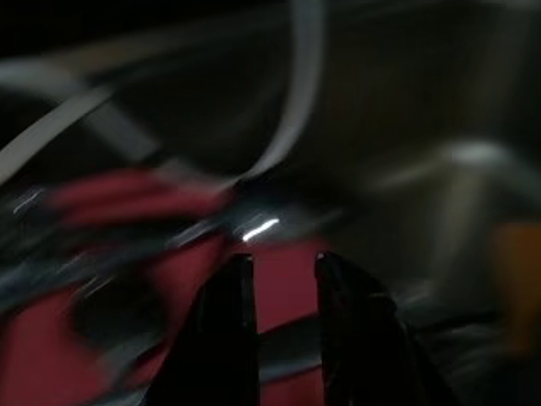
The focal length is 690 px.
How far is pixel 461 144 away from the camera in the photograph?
0.737 metres

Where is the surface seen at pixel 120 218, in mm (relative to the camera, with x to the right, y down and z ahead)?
(-68, 8, 306)

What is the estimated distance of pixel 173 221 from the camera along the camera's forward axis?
0.304 meters

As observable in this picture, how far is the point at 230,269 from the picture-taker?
0.108m

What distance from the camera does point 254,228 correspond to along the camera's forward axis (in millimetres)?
299

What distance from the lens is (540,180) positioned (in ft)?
2.329

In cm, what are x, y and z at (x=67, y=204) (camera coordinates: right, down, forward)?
(-9.3, 0.1, 30.8)

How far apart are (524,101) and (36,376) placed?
23.08 inches

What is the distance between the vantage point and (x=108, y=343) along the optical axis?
9.90 inches

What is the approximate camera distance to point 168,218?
306 mm

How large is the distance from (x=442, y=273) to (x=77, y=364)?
1.542ft

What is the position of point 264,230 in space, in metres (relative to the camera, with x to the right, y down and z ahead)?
(-0.003, 0.013, 0.298)

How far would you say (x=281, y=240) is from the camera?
0.298 metres

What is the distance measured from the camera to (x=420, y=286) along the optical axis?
633mm

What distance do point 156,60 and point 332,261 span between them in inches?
16.44
